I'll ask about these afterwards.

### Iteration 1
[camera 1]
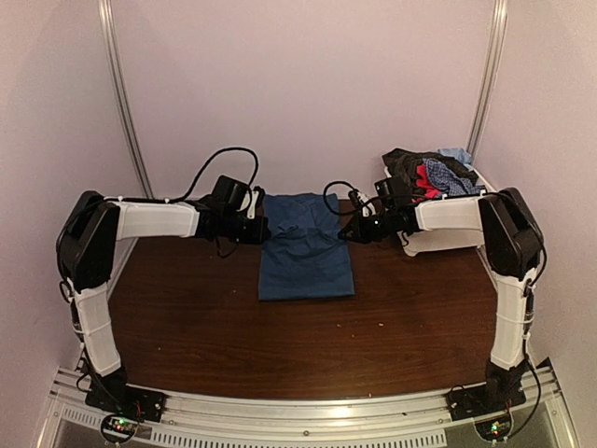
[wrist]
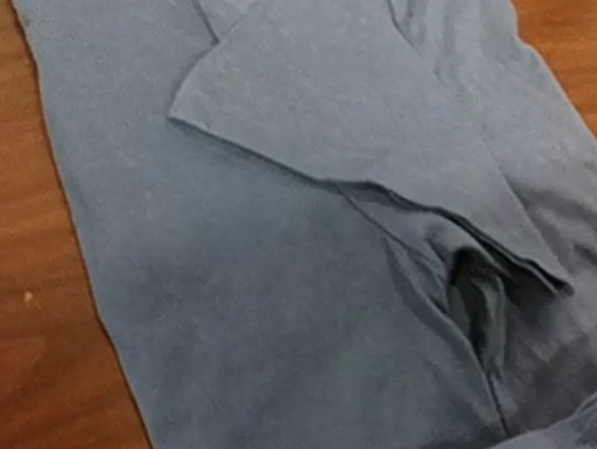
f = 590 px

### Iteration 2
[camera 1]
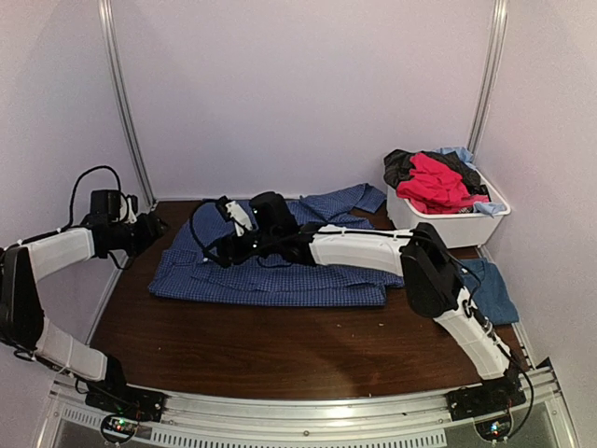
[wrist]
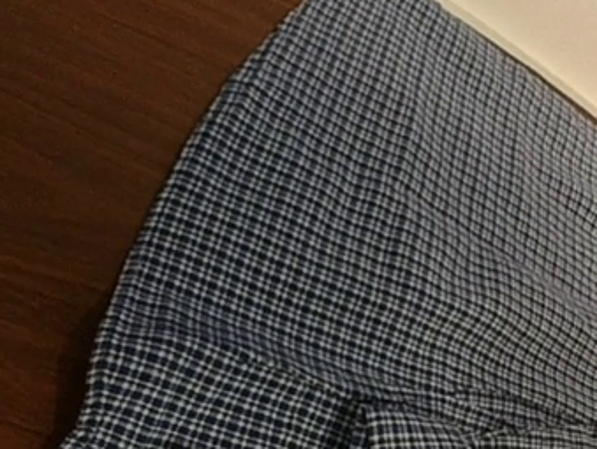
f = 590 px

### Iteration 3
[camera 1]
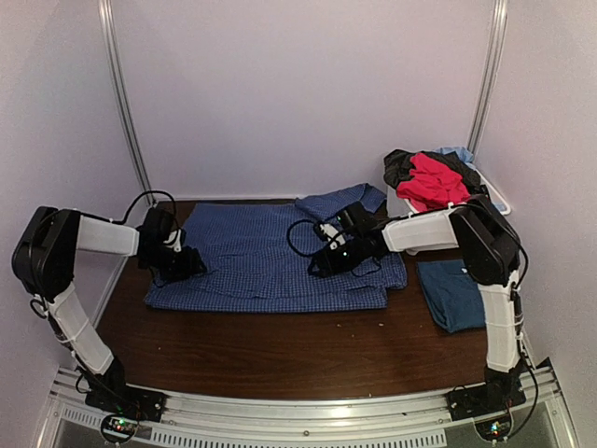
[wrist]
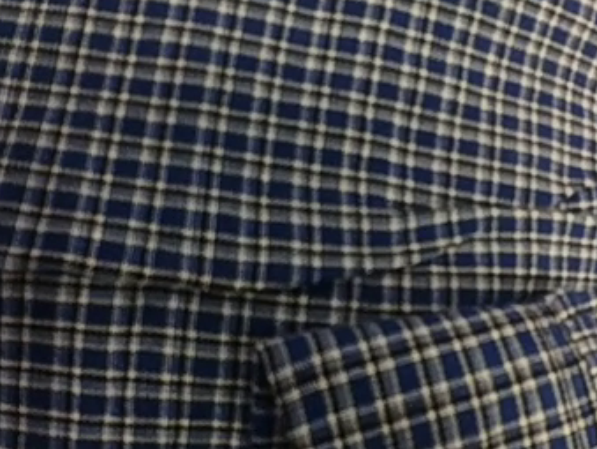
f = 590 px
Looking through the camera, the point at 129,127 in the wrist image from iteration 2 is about 256 millimetres away.
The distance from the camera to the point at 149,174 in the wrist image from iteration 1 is 221 millimetres.
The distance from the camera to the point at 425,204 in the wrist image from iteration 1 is 225 millimetres.
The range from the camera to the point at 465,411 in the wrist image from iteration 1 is 201 millimetres.
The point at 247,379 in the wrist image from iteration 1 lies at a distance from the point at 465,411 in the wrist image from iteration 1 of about 80 millimetres.
